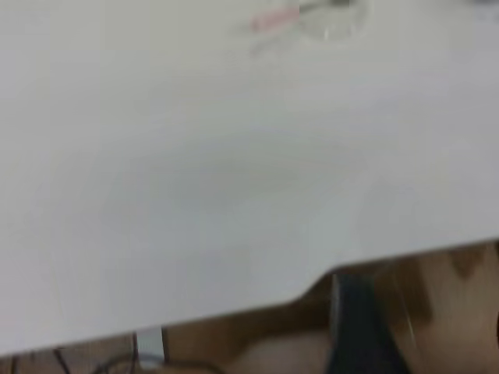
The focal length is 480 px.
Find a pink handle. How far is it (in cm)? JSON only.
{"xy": [267, 21], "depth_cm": 53.3}
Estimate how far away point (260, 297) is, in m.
0.440
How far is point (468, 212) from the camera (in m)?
0.468
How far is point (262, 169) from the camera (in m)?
0.478
